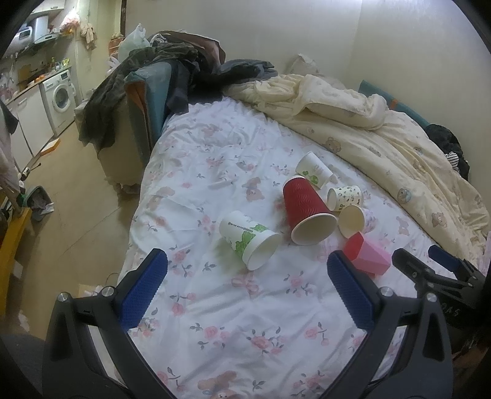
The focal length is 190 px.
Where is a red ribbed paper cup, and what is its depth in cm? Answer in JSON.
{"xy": [311, 220], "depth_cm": 30.0}
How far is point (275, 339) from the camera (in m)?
0.209
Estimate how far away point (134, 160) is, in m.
0.759
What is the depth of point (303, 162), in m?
0.446
